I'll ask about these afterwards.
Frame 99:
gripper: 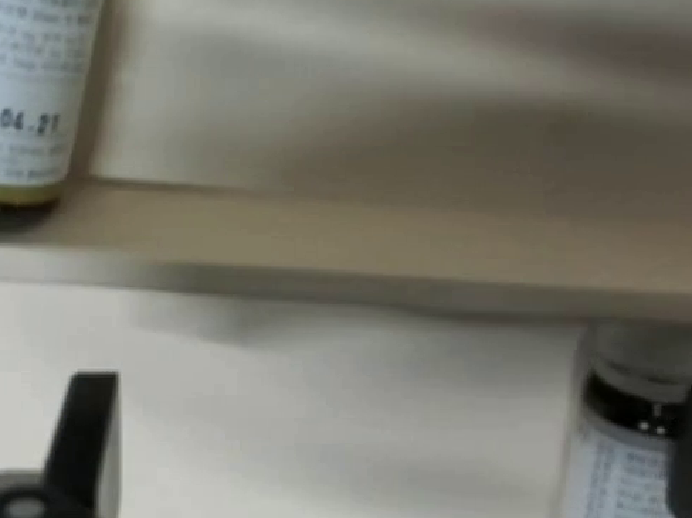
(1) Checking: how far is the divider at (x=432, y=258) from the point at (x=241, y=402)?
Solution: 5.2 cm
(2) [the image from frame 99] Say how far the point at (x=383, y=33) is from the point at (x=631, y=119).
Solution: 4.4 cm
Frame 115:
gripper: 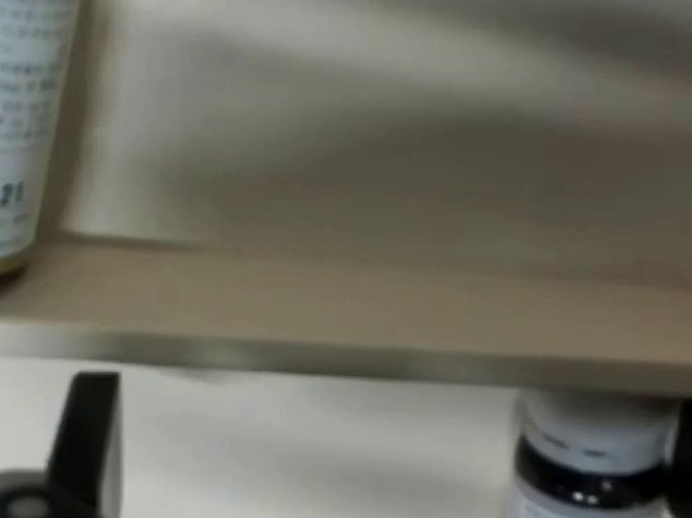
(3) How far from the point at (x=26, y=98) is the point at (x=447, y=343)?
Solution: 7.0 cm
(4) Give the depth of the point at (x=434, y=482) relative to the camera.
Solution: 19.5 cm
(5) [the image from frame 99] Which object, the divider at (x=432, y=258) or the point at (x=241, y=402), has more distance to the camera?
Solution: The point at (x=241, y=402)
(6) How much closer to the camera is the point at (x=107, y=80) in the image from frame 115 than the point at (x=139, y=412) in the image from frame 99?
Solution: 3.9 cm
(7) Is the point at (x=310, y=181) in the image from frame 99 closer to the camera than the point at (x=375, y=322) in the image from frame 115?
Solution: No
